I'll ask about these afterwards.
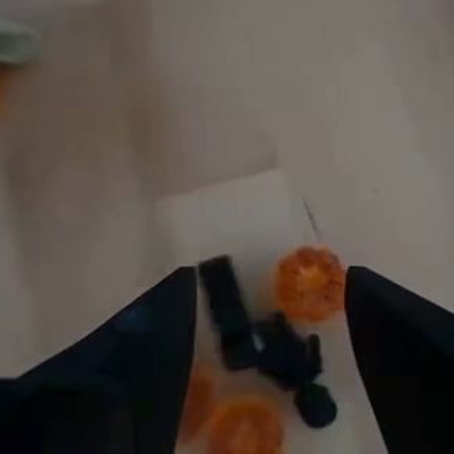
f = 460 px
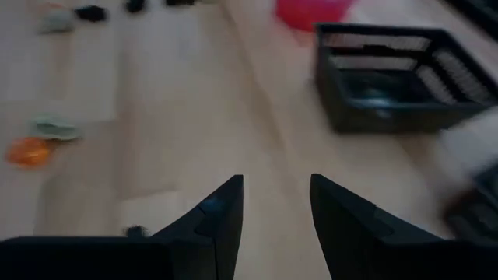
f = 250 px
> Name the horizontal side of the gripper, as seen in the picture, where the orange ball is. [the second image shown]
left
